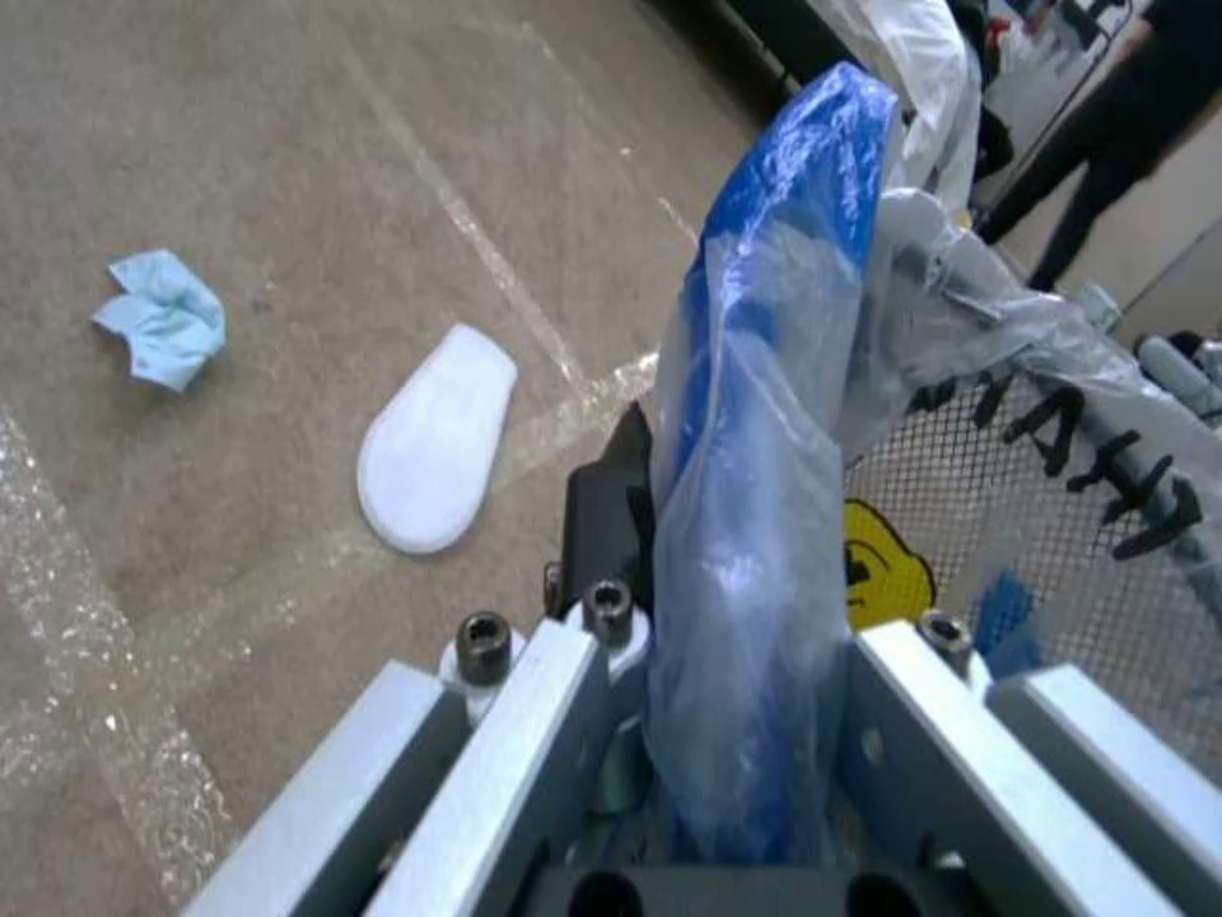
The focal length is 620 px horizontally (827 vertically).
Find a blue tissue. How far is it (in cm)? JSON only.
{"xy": [161, 317], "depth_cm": 48.3}
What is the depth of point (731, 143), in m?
1.85
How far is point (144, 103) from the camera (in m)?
0.62
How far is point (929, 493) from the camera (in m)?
0.20
